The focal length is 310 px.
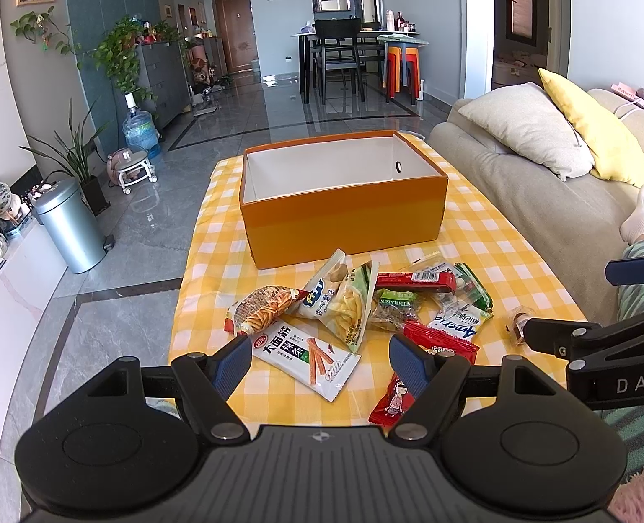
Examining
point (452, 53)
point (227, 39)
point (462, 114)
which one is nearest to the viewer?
point (462, 114)

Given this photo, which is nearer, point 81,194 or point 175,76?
point 81,194

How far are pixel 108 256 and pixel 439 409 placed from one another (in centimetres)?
155.3

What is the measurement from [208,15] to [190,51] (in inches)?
45.14

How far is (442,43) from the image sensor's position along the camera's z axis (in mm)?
2112

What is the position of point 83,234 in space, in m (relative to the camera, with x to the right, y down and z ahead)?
(-1.066, -0.128, 1.102)

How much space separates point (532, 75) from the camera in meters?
2.468

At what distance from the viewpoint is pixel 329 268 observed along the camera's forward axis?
379 mm

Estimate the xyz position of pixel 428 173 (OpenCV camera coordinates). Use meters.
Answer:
(0.173, -0.143, 0.478)

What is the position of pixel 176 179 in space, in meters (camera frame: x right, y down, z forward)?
(-0.904, -0.515, 1.760)

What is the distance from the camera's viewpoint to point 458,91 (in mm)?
2155

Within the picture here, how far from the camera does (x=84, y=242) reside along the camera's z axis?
1.117m

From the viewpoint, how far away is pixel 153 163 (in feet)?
6.785

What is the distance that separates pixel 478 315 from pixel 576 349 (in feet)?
0.901

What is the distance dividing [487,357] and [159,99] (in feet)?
10.145

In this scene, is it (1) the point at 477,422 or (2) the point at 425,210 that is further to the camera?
(2) the point at 425,210

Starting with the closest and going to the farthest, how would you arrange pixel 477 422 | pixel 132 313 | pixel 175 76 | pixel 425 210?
pixel 477 422 < pixel 425 210 < pixel 132 313 < pixel 175 76

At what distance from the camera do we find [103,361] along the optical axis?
809 millimetres

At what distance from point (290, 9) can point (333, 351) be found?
5010 mm

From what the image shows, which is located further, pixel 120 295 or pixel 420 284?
pixel 120 295

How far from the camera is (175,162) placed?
2004 mm

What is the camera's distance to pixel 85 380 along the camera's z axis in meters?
0.753

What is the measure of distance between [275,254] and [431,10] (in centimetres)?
300.2
